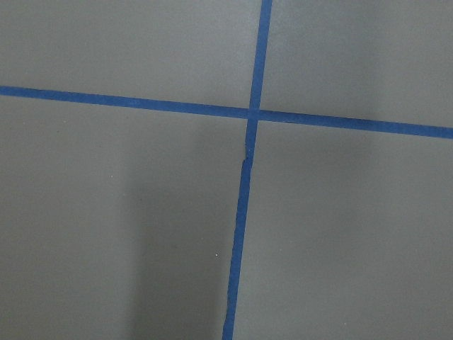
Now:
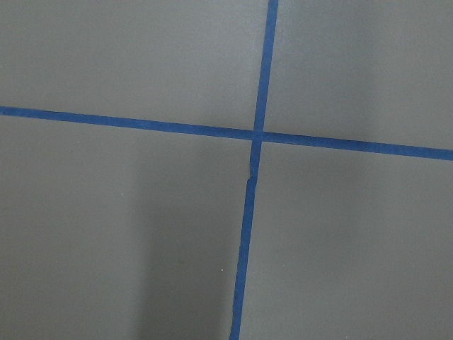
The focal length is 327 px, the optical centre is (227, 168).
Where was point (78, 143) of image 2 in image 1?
[64, 123]
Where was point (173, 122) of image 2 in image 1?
[164, 100]
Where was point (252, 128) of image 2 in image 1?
[247, 106]
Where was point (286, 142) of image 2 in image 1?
[283, 120]
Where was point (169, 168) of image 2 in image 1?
[160, 148]
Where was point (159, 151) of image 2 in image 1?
[150, 130]
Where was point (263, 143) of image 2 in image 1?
[259, 122]
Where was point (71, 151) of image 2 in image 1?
[57, 131]
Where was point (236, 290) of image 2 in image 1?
[230, 275]
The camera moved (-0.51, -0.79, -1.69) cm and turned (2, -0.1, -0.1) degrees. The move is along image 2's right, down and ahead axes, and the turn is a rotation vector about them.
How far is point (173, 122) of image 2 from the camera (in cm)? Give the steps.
Same point in image 1: (164, 100)
Lens distortion: small
With the camera's turn undone = (164, 100) rotated by (-2, 0.1, 0.1) degrees = (165, 112)
Shift in y = 112 - 122 = -10 px
Pixels from centre = 112 - 168 = -56 px
Depth = (focal length * move down - pixels from centre * move ahead) / shift = (327 * (-0.79) - (-56) * (-1.69)) / (-10) = (-258.33 - 94.64) / (-10) = -352.97 / (-10) = 35.3 cm
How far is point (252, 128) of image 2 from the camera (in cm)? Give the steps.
Same point in image 1: (247, 106)
Lens distortion: small
With the camera's turn undone = (247, 106) rotated by (-2, 0.1, 0.1) degrees = (248, 118)
Shift in y = 118 - 128 = -10 px
Pixels from centre = 118 - 168 = -50 px
Depth = (focal length * move down - pixels from centre * move ahead) / shift = (327 * (-0.79) - (-50) * (-1.69)) / (-10) = (-258.33 - 84.5) / (-10) = -342.83 / (-10) = 34.3 cm
